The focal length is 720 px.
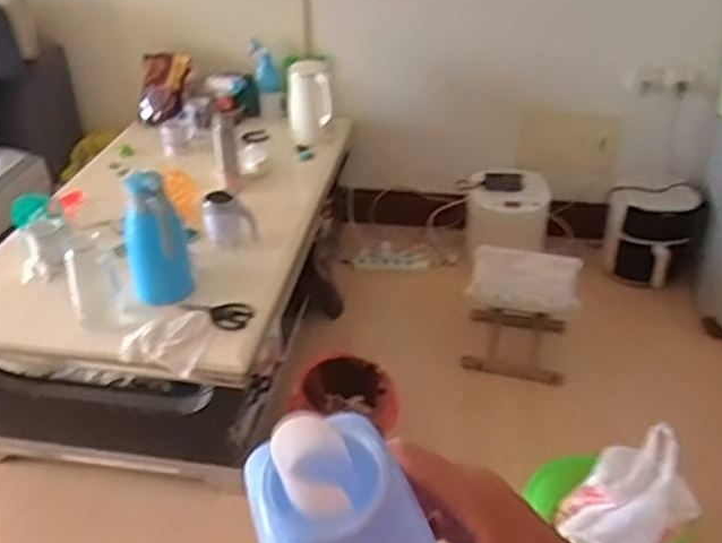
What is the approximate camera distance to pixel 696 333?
2240 millimetres

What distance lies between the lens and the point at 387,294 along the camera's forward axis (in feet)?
7.42

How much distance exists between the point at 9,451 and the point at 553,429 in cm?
145.0

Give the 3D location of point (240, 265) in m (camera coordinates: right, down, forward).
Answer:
(-0.301, -0.015, 1.790)

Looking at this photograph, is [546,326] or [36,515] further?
[546,326]

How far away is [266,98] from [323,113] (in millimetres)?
347

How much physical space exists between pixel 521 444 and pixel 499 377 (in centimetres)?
19.8

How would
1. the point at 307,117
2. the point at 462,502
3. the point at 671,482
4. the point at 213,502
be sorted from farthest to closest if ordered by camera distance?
1. the point at 307,117
2. the point at 213,502
3. the point at 671,482
4. the point at 462,502

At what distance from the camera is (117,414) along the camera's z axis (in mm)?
1708

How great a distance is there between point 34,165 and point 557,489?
6.650 feet

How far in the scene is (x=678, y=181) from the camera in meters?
2.41

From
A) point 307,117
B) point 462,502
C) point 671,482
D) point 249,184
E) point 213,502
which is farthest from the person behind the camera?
point 307,117

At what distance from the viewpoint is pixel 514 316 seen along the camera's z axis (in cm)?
206.1

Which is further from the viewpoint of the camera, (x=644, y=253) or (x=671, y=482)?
(x=644, y=253)

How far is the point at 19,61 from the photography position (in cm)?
241.9

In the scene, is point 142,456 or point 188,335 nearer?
point 188,335

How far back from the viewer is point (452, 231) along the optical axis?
2640 millimetres

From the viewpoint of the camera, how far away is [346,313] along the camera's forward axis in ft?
7.38

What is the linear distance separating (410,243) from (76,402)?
1324 millimetres

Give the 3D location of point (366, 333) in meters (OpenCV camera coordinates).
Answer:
(0.015, 0.191, 2.229)

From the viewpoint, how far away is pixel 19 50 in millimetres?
2408

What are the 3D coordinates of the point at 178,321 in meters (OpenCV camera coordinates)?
(-0.394, 0.109, 1.545)

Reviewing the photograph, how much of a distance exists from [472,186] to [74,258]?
141.1 cm
